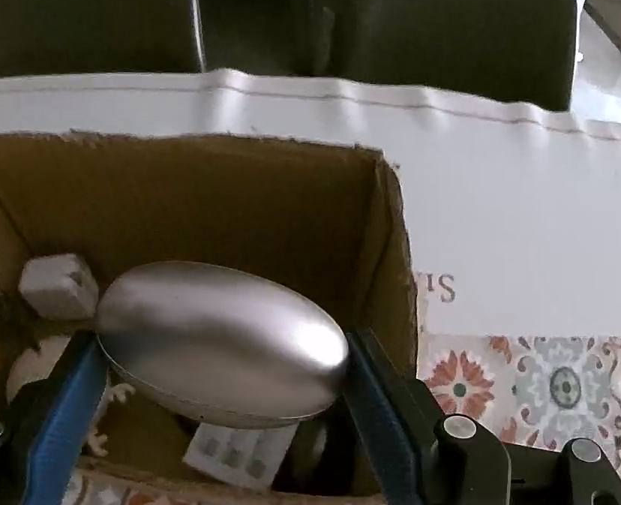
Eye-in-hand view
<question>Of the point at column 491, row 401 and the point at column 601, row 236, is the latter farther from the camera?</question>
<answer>yes</answer>
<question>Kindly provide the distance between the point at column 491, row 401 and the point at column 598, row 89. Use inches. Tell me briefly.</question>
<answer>Around 89.8 inches, point to point.</answer>
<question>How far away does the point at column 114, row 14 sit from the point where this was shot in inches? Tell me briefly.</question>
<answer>18.8 inches or so.</answer>
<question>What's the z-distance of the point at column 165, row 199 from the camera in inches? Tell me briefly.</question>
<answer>The depth is 9.1 inches.</answer>
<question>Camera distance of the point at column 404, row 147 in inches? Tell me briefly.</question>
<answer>16.9 inches from the camera.</answer>
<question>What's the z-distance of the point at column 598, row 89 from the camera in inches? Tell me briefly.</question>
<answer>74.9 inches or so.</answer>
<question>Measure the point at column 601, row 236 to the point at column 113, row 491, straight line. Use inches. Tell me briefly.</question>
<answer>Looks like 17.8 inches.</answer>
